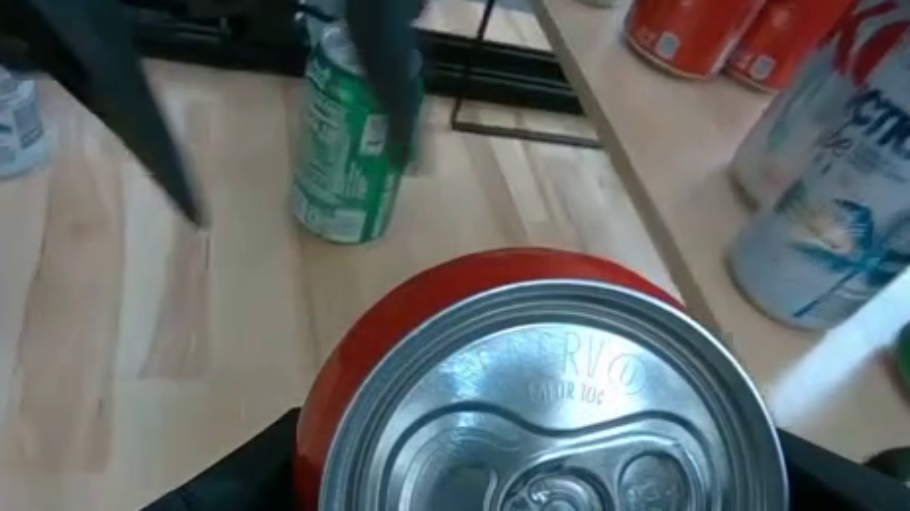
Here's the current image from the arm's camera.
How far apart are the fingertips and the red can located at (688, 22)?
Answer: About 0.320 metres straight-line.
What distance lies between the red canned beverage located at (541, 480) and the tips of the gripper?
Answer: I estimate 0.033 metres.
